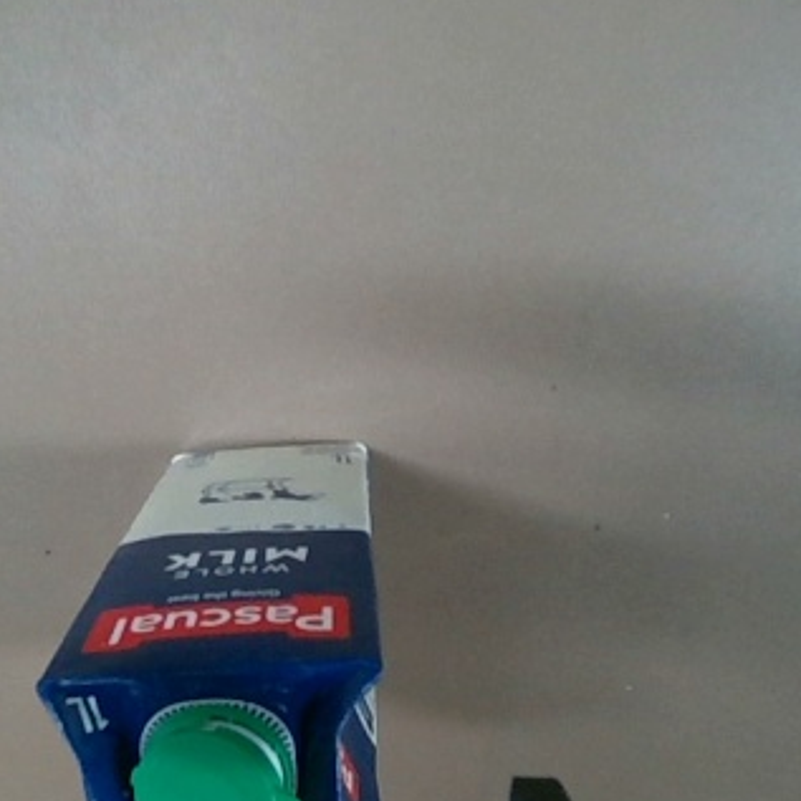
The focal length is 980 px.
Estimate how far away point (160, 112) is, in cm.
35.0
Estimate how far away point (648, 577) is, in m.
0.383
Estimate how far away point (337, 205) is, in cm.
35.5
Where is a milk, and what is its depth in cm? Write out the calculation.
Position in the image: (223, 718)
Opposite edges: (67, 735), (372, 716)
Apparent span = √((372 − 67)² + (735 − 716)²) = 306 px
Real span ≈ 6.2 cm
Depth = focal length × real span / apparent span = 980 × 6.2 / 306 = 19.9 cm
